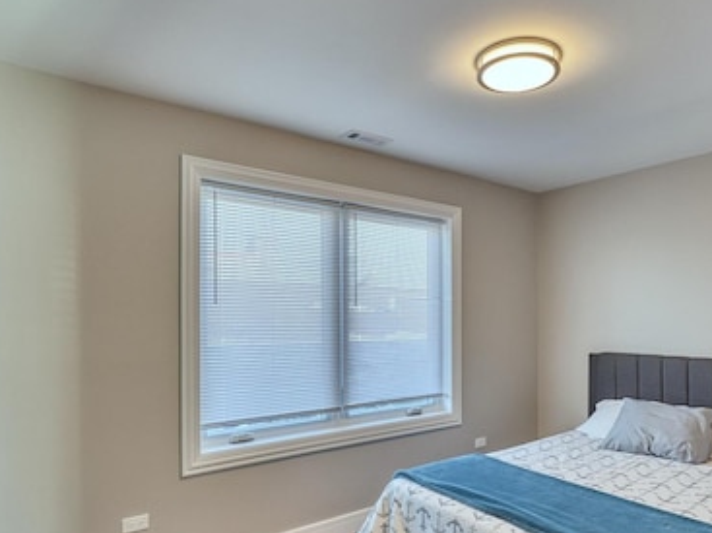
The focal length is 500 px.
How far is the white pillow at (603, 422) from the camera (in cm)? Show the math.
Edge pixels: (613, 399), (590, 438)
Actual size ≈ 32.2 cm
Apparent size = √((613 - 590)² + (438 - 399)²) = 45 px
Depth = focal length · actual size / apparent size = 500 · 32.2 / 45 = 357.8 cm
